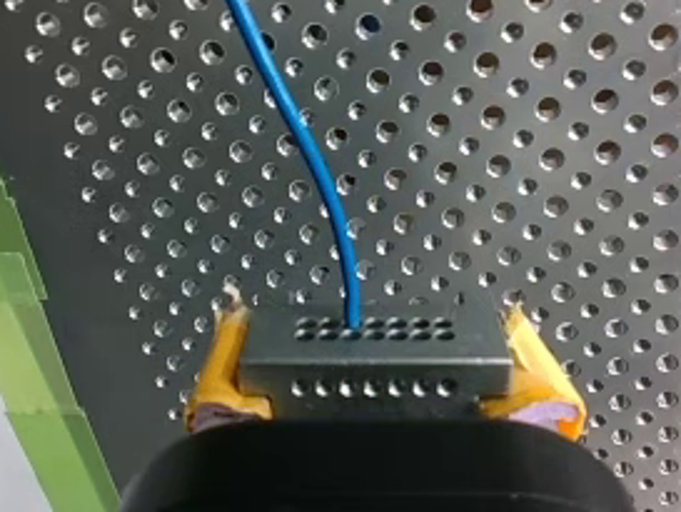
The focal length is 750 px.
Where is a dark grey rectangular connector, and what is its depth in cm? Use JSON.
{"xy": [412, 368], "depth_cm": 12.0}
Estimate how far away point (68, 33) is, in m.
0.287
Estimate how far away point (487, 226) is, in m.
0.304
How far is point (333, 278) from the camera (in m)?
0.324
